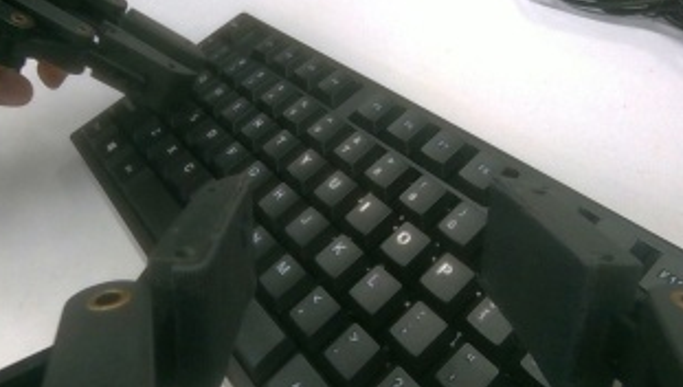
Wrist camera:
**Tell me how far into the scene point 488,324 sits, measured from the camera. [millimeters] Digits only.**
144

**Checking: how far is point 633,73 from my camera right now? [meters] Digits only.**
0.219

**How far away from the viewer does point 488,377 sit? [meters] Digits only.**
0.136

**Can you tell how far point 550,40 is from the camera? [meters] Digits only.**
0.245

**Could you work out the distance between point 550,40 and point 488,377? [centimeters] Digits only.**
18.2

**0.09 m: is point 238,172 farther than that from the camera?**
yes

